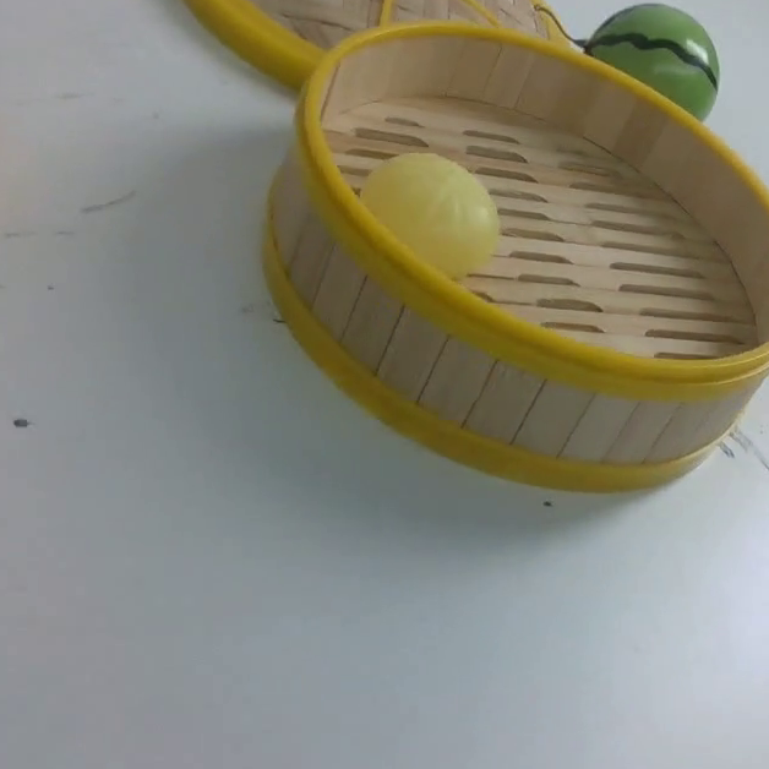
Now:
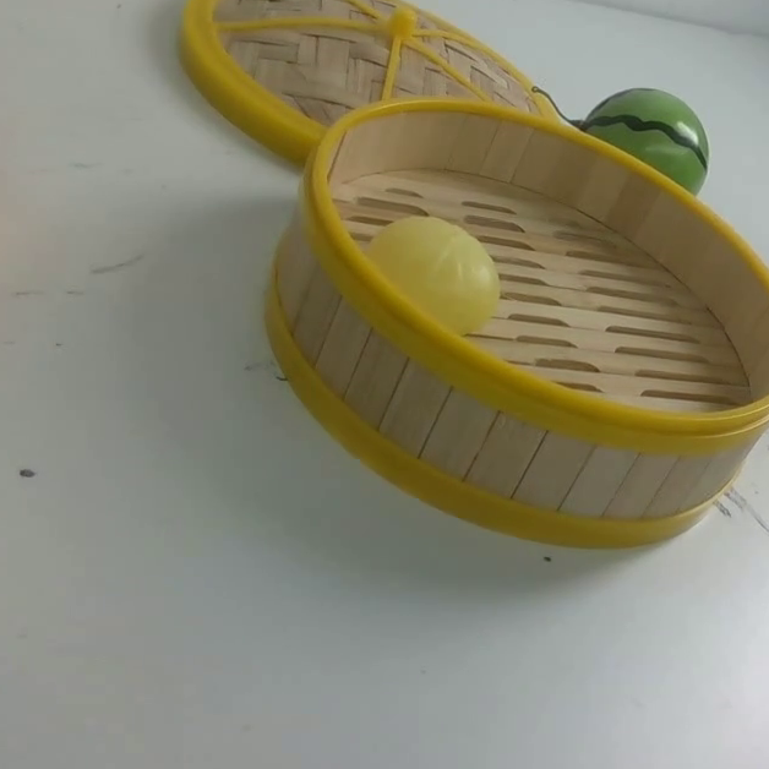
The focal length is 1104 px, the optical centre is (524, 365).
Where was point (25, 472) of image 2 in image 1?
[19, 421]
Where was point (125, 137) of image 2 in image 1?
[116, 63]
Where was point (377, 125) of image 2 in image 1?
[374, 52]
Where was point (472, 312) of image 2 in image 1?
[469, 256]
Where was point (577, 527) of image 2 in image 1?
[576, 472]
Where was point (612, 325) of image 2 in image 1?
[617, 261]
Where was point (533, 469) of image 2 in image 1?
[531, 417]
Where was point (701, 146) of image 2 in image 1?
[710, 64]
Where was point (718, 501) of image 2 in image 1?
[721, 442]
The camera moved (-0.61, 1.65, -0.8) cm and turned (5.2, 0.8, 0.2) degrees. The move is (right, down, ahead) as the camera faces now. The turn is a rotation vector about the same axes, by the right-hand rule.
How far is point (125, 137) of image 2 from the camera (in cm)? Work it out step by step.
Match in image 1: (116, 63)
Lens distortion: small
Without the rotation = (116, 63) rotated by (-5.2, -0.8, -0.2) degrees = (106, 169)
Shift in y = 169 - 137 = 32 px
Pixels from centre = 169 - 365 = -196 px
Depth = (focal length * move down - pixels from centre * move ahead) / shift = (1104 * 1.65 - (-196) * (-0.8)) / 32 = (1821.6 - 156.8) / 32 = 1664.8 / 32 = 52.0 cm
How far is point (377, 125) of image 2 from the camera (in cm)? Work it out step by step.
Match in image 1: (374, 52)
Lens distortion: small
Without the rotation = (374, 52) rotated by (-5.2, -0.8, -0.2) degrees = (361, 158)
Shift in y = 158 - 125 = 33 px
Pixels from centre = 158 - 365 = -207 px
Depth = (focal length * move down - pixels from centre * move ahead) / shift = (1104 * 1.65 - (-207) * (-0.8)) / 33 = (1821.6 - 165.6) / 33 = 1656 / 33 = 50.2 cm
